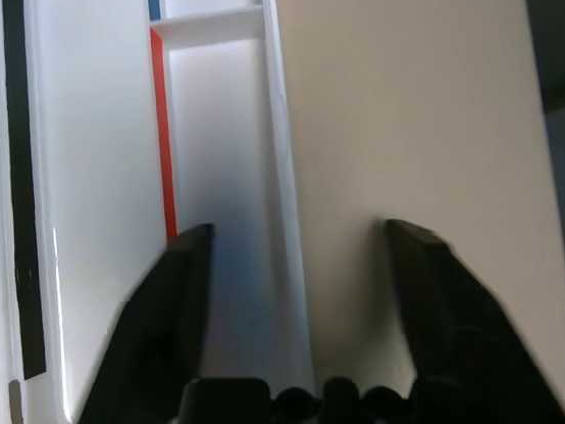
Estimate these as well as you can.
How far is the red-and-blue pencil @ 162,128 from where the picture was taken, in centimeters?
It's 13.4cm away.

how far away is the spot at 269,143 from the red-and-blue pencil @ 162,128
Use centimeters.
About 3.6cm.

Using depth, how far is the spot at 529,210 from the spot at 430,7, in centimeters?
Around 7.6cm.

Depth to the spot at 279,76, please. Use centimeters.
13.5cm, roughly.

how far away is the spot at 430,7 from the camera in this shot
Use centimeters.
It's 14.0cm away.

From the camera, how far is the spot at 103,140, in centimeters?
Maybe 13.3cm.

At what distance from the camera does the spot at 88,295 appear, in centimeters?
I'd say 12.8cm.

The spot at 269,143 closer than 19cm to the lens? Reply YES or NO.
YES

